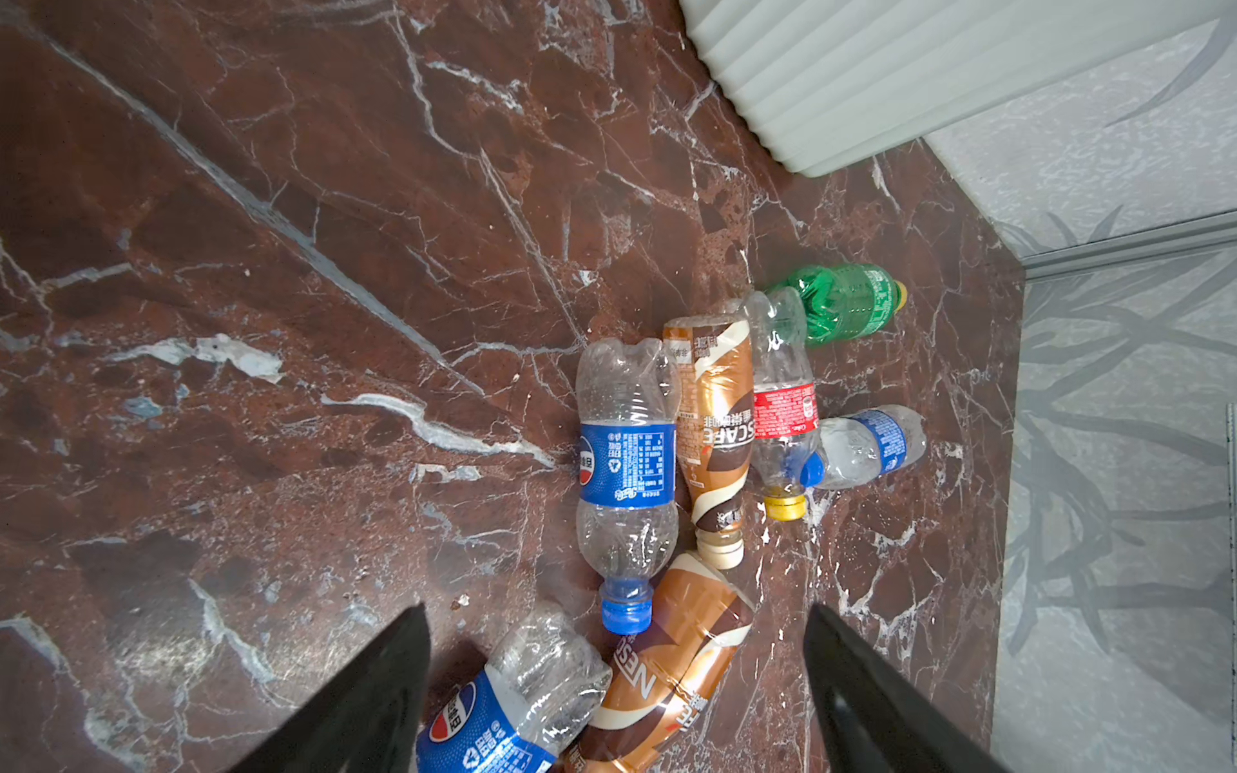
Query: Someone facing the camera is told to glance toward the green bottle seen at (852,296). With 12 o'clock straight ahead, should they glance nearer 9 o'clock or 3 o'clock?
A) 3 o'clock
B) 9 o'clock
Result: B)
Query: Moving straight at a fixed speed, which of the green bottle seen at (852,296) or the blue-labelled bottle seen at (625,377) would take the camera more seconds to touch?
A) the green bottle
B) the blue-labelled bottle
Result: A)
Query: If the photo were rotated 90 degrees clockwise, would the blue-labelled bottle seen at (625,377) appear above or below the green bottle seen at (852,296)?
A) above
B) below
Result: A)
